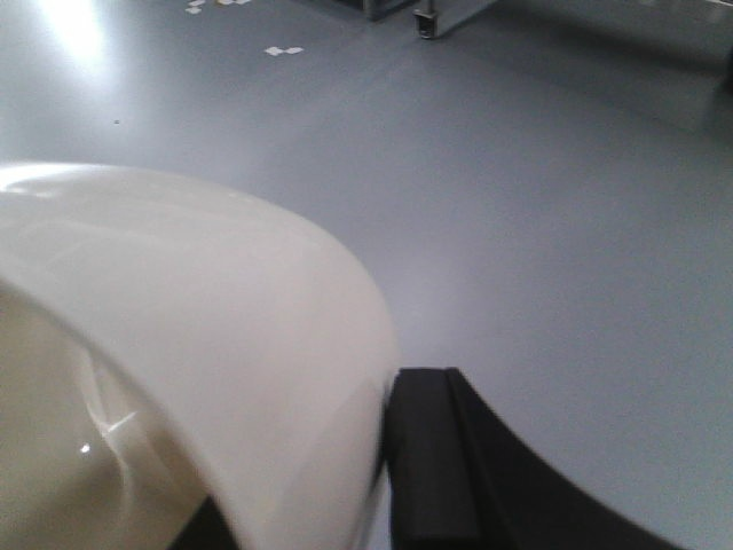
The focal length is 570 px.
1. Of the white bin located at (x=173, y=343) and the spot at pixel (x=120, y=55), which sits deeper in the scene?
The spot at pixel (x=120, y=55).
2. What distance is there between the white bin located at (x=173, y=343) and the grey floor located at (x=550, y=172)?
1.58 m.
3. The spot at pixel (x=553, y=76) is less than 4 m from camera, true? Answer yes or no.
Yes.
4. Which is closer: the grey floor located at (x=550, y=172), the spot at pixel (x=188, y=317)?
The spot at pixel (x=188, y=317).
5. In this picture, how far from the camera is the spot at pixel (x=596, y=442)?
1.06 m.
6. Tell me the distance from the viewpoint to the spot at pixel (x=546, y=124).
1.73 m.
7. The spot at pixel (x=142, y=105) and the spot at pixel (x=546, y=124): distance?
1.36 m.
